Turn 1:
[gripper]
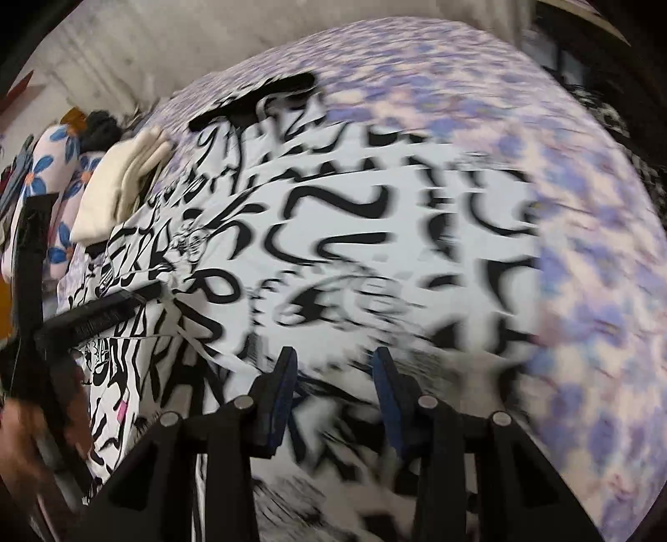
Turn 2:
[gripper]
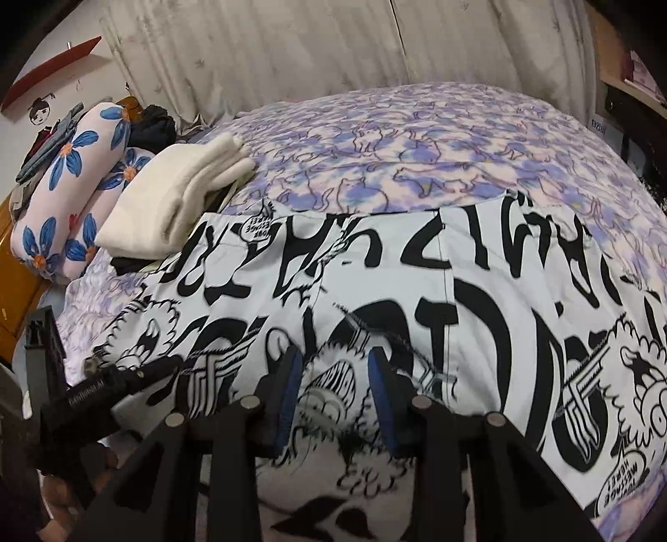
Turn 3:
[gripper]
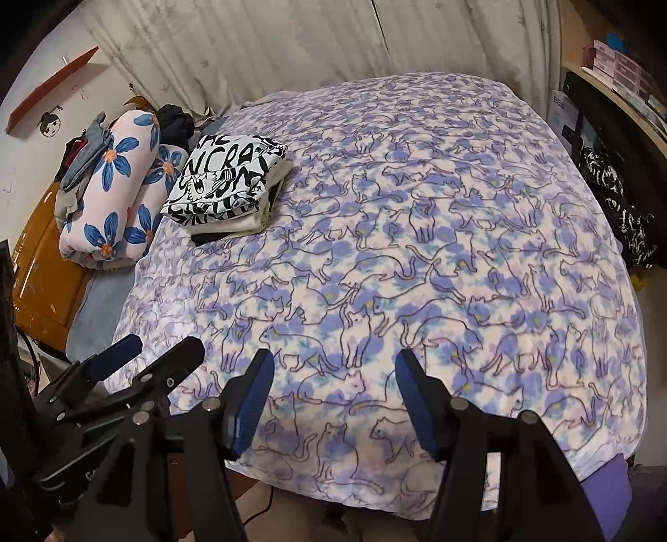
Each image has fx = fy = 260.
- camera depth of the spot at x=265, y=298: 0.52 m
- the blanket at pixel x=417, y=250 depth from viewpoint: 0.48 m
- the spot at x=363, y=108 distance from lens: 0.77 m
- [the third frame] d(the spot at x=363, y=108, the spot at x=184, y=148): 0.90 m
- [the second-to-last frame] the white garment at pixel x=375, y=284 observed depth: 0.17 m
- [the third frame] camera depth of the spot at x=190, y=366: 0.13 m
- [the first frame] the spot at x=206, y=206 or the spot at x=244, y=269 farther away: the spot at x=206, y=206
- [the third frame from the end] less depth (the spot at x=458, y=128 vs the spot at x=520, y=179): the spot at x=520, y=179
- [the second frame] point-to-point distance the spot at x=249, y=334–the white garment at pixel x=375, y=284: 0.11 m
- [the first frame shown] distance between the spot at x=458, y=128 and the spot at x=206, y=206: 0.35 m
